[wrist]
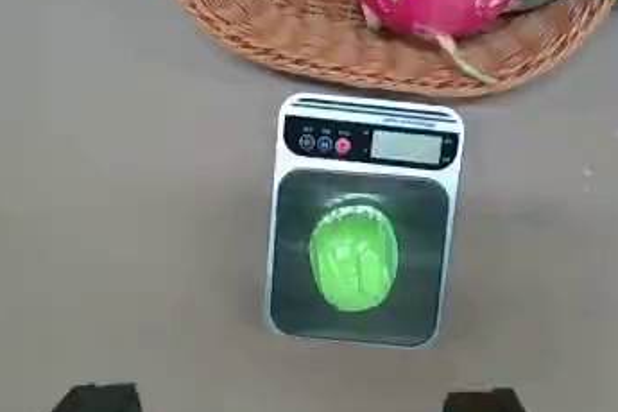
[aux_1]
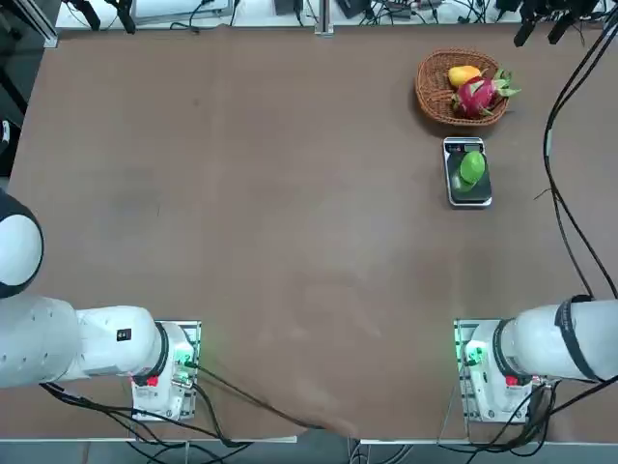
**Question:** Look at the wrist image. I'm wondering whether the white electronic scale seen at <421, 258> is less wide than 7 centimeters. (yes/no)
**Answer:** No

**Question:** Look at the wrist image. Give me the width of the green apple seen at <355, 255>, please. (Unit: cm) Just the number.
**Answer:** 6.5

